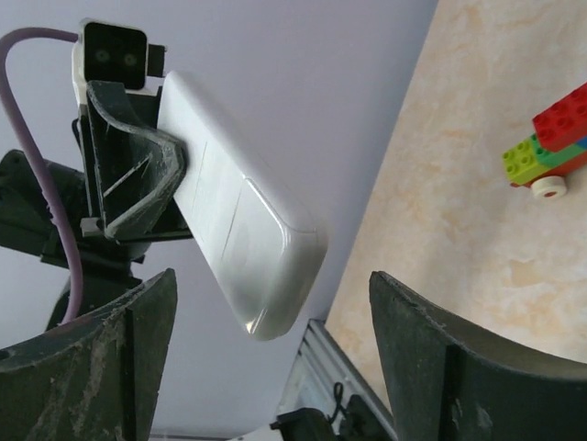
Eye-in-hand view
Prompt: depth from camera for the spot at pixel (290,121)
A. 67.4 cm
B. 34.0 cm
Response: A

Prompt: Quick one: depth of the spot at pixel (442,152)?
A. 27.2 cm
B. 55.5 cm
Response: B

Prompt: Is the spot at pixel (198,356) less than 50 cm away from where the picture was taken?
A. No
B. Yes
Response: A

Prompt: Estimate the distance from the camera to the spot at pixel (315,268).
A. 5.6 cm
B. 12.2 cm
C. 58.0 cm
D. 26.6 cm
Response: B

Prompt: How far is the spot at pixel (315,268) located from the spot at pixel (319,258)?
Response: 0.4 cm

Prompt: When you look at this photo, can you tell me which of the two, the spot at pixel (319,258) or the spot at pixel (207,220), is positioned farther away from the camera that took it?
A. the spot at pixel (207,220)
B. the spot at pixel (319,258)
Response: A

